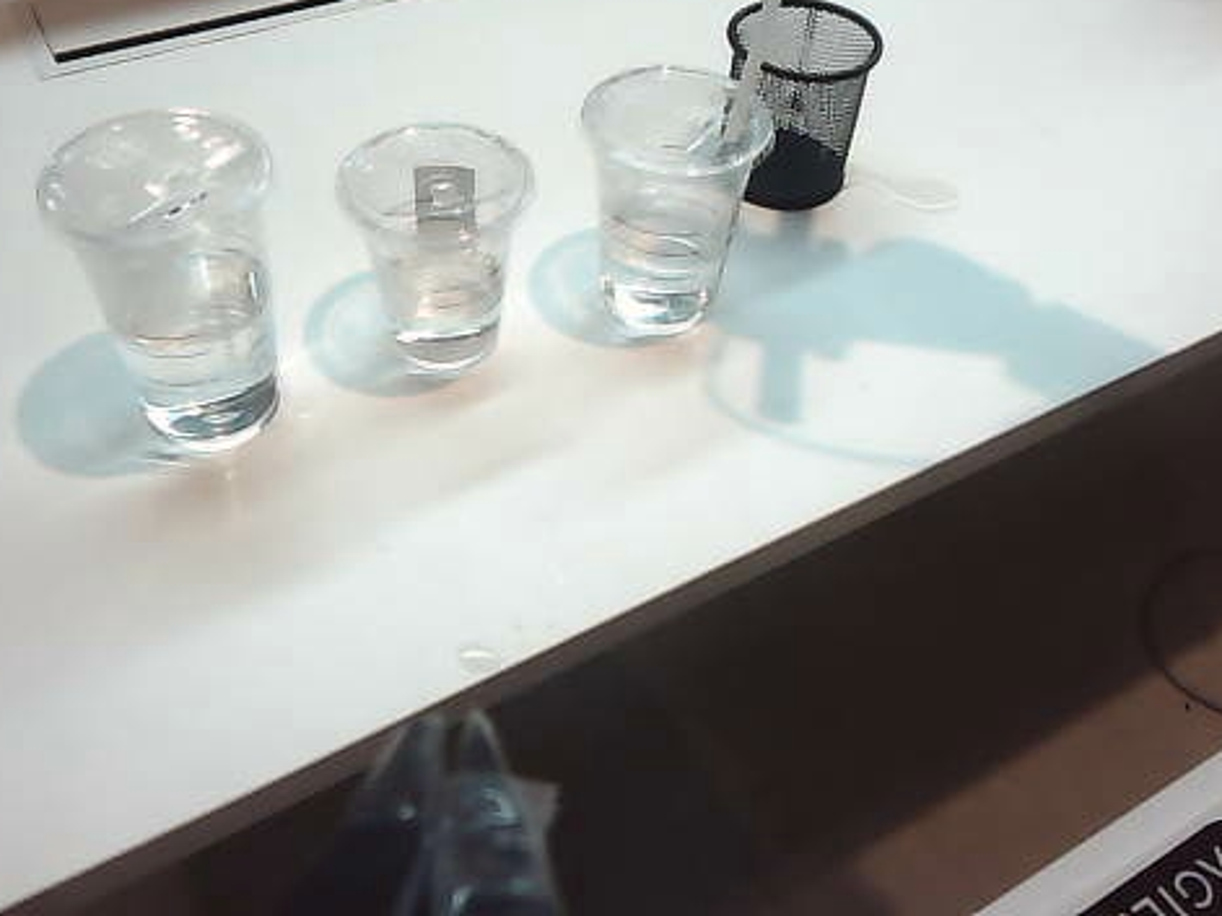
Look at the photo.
How wide does the hand have to open to take the medium cup at [434, 195]? I need it in cm.
Answer:
Around 7.9 centimetres
Estimate how far from the lens the medium cup at [434, 195] is. I need it in cm.
Answer:
Around 57.8 centimetres
